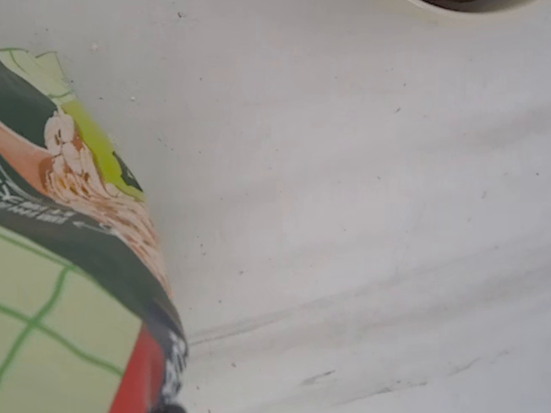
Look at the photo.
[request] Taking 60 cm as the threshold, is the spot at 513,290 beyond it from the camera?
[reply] Nope.
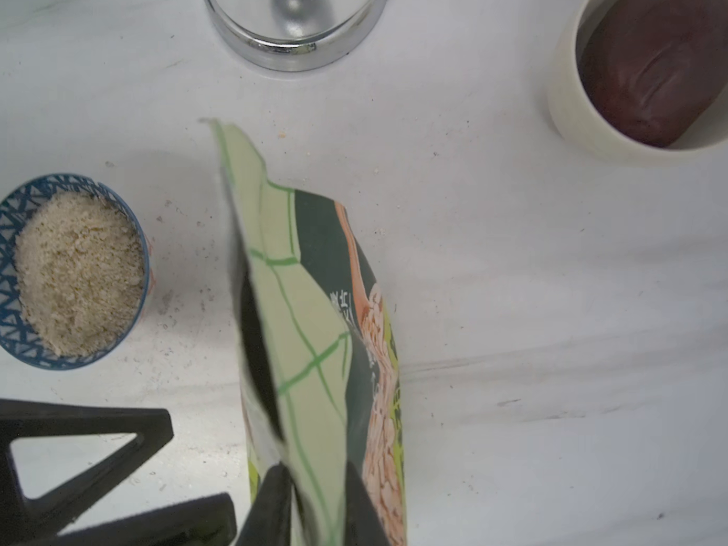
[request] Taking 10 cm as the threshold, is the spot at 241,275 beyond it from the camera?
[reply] Nope.
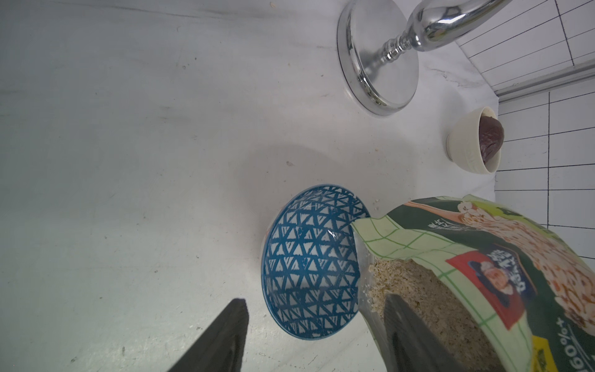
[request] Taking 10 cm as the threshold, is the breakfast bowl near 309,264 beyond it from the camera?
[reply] Yep.
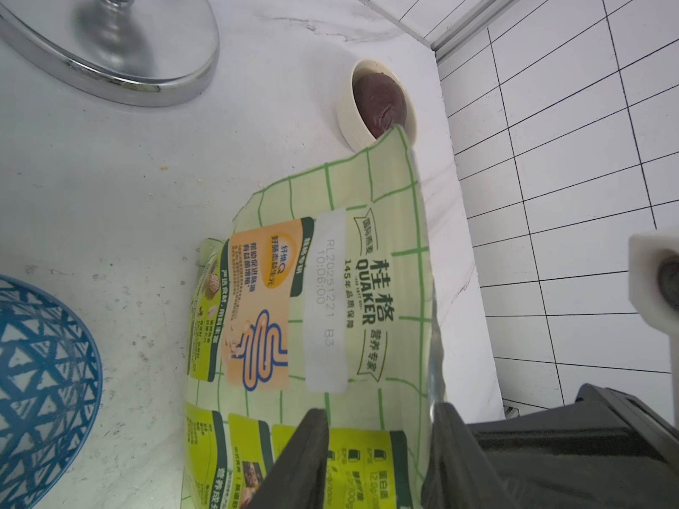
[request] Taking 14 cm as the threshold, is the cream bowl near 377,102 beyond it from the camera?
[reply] Yep.
